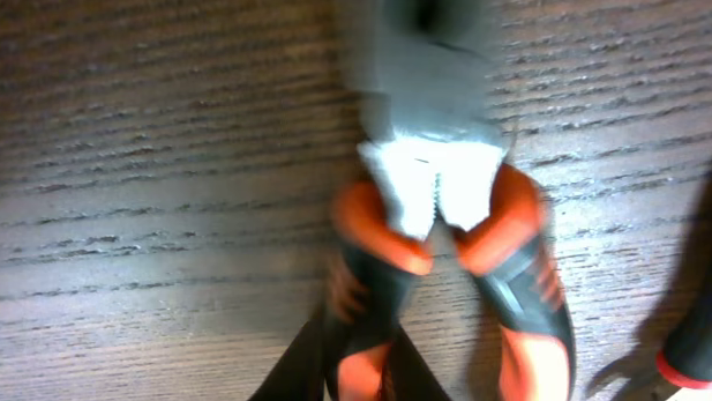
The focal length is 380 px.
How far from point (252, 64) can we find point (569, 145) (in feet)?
0.192

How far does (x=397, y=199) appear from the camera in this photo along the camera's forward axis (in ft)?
0.202

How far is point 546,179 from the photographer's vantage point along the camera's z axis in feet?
0.239

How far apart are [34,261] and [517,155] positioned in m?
0.107

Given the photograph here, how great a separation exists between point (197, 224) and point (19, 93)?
0.038 m

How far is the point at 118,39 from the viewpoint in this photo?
0.197 feet

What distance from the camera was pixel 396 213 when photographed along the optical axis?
0.063 meters

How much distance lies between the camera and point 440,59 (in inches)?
2.14

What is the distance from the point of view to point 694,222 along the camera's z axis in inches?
3.07

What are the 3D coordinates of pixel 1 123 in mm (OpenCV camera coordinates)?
(-65, -14, 67)

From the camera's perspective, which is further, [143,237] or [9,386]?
[9,386]

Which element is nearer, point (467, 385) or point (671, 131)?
point (671, 131)

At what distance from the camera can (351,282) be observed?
0.225 ft

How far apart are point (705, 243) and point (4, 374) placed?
0.601ft

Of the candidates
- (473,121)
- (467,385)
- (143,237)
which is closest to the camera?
(473,121)

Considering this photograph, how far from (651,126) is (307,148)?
0.062 m

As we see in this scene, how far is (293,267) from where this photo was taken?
0.278ft

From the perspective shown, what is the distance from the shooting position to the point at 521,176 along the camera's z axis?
6.7 centimetres

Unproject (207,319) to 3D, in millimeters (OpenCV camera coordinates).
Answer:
(-38, 30, 94)

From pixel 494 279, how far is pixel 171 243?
0.067 m

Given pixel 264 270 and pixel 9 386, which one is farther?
pixel 9 386

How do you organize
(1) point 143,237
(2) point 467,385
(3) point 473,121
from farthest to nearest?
1. (2) point 467,385
2. (1) point 143,237
3. (3) point 473,121

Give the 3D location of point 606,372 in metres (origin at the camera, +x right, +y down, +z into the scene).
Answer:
(0.069, 0.048, 0.104)
